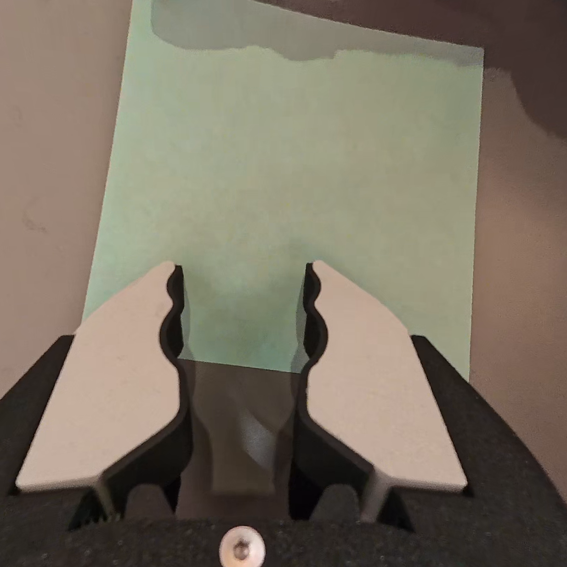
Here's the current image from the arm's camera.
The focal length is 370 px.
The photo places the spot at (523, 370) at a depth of 16.0 centimeters.
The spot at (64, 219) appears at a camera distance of 13.8 centimeters.
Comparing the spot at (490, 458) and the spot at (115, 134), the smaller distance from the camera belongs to the spot at (490, 458).
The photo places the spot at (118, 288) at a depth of 13.8 centimeters.
